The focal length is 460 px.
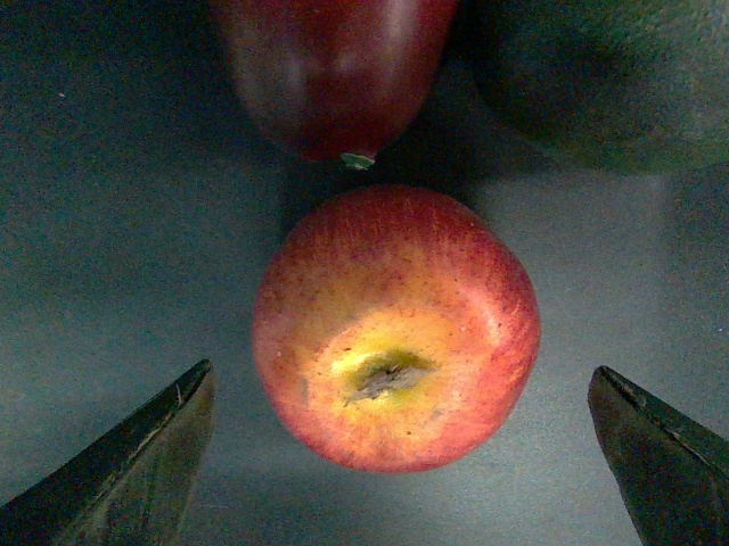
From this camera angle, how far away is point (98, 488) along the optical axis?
2.50 inches

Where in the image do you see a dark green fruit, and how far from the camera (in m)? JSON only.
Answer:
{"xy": [604, 80], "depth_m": 0.094}

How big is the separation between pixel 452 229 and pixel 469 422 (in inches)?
1.82

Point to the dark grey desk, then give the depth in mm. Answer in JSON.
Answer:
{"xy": [103, 226], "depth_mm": 161}

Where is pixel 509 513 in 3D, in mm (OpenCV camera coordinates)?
(63, 103, 196)

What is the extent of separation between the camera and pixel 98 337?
173 mm

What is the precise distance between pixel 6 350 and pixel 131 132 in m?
0.101

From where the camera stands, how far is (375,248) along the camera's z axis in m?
0.102

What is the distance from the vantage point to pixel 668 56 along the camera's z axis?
8.6 centimetres

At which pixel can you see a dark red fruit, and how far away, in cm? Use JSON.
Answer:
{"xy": [332, 73], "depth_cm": 9.9}

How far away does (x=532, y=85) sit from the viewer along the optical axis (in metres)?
0.105

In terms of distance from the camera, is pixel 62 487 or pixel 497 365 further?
pixel 497 365

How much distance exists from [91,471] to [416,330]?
6.4 cm

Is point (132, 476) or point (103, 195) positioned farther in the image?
point (103, 195)

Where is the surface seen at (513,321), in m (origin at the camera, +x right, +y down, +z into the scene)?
(0.034, 0.010, 0.105)

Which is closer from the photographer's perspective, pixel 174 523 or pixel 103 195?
pixel 174 523

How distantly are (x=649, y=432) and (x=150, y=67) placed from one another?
16.8cm

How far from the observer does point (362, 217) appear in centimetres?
10.8

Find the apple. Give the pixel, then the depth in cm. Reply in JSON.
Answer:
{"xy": [396, 330], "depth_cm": 10.1}

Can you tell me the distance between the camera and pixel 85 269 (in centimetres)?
16.5

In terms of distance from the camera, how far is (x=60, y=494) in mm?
62
